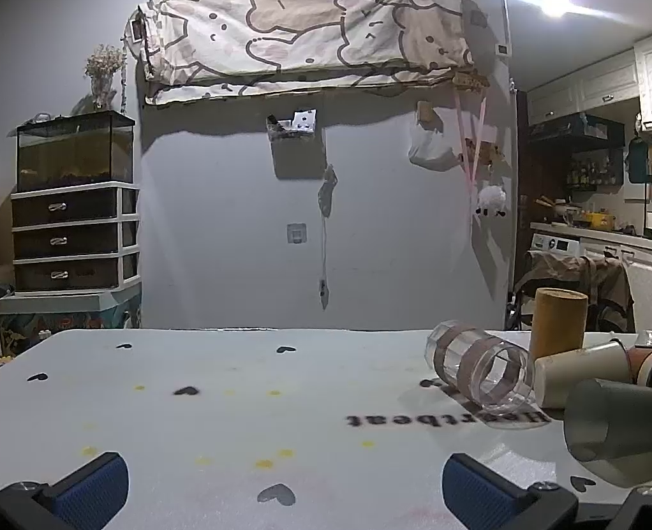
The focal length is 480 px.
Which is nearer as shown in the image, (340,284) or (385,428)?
(385,428)

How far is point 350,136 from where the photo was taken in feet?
4.447

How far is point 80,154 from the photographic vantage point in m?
1.149

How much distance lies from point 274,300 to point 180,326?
0.297m

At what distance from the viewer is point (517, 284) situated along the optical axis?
4.732ft

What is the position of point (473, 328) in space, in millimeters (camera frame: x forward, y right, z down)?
(539, 173, 70)

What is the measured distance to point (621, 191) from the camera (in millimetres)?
2831

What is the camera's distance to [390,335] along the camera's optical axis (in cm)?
76.5

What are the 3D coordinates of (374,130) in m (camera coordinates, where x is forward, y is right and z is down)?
(1.355, 0.143, -0.396)

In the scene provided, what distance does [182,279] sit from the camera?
54.44 inches

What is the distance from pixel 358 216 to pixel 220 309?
0.492 meters

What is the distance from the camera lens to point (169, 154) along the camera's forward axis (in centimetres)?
133.9

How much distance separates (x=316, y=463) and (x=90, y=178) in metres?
1.070

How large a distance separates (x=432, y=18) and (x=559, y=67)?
1946 millimetres

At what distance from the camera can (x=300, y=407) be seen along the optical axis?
1.596ft

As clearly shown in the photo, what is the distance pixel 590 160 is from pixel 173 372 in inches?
139.64

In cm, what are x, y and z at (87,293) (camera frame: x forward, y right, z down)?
(110.3, -60.1, 5.5)

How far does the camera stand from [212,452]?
38.0 centimetres

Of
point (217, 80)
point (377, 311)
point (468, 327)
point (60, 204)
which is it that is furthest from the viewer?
point (377, 311)

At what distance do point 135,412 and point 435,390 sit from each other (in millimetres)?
339

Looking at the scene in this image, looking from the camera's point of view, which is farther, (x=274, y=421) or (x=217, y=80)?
(x=217, y=80)

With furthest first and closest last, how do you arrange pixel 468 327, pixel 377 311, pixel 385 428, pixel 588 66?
1. pixel 588 66
2. pixel 377 311
3. pixel 468 327
4. pixel 385 428

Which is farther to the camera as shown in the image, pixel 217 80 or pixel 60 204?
pixel 217 80
